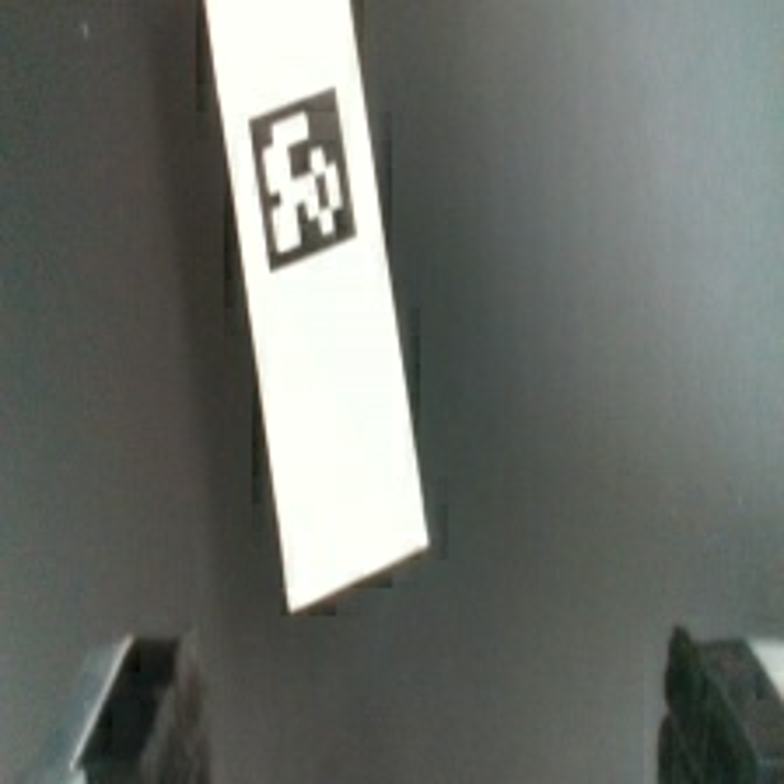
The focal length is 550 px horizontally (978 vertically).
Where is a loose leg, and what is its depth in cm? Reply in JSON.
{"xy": [334, 299], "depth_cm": 12.0}
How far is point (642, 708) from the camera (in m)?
0.148
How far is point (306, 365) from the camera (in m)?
0.119
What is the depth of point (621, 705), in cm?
14.8
